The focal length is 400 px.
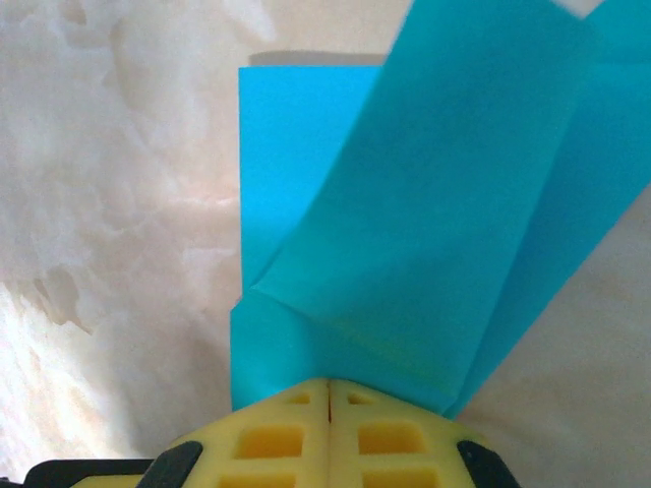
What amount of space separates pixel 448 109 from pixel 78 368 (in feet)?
0.599

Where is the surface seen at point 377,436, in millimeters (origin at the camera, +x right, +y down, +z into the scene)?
(9, 34, 72)

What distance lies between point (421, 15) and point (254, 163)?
0.145 ft

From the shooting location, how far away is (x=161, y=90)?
0.103 metres

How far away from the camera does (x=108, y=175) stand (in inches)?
4.92

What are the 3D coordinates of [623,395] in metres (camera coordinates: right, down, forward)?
(0.046, 0.023, 0.062)

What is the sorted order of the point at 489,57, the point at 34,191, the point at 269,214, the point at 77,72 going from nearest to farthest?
the point at 489,57 → the point at 269,214 → the point at 77,72 → the point at 34,191

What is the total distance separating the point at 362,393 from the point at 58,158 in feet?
0.434

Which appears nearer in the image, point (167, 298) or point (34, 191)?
point (167, 298)

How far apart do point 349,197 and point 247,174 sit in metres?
0.027

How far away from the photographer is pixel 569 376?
0.065m

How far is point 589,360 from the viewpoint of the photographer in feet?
0.206

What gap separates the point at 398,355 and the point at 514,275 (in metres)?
0.028

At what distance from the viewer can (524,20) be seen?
0.055 m

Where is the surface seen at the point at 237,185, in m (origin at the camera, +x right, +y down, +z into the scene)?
(-0.021, -0.015, 0.096)

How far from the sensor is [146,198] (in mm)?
117

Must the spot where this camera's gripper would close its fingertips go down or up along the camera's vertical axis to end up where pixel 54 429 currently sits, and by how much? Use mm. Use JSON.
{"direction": "down", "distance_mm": 59}

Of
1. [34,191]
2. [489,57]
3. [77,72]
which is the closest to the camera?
[489,57]

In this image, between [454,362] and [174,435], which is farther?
[174,435]

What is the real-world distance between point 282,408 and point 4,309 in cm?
20.6

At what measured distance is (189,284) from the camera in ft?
0.376

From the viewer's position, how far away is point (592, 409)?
0.211 feet

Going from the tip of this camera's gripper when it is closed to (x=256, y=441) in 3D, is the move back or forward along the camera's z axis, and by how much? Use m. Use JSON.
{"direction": "back", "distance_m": 0.021}

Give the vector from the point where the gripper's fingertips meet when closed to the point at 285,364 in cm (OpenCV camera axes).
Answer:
(-1.1, -0.7, 0.5)

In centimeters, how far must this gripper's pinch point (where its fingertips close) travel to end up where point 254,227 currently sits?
4.4

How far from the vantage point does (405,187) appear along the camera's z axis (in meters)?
0.071
